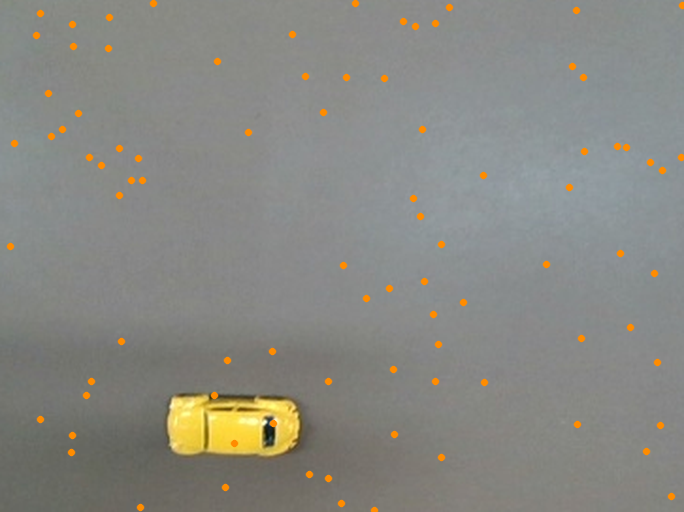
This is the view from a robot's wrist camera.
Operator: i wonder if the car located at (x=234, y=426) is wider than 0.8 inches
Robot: Yes.
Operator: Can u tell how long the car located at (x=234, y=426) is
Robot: Roughly 4.2 inches.
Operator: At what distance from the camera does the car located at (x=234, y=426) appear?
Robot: Roughly 22.4 inches.
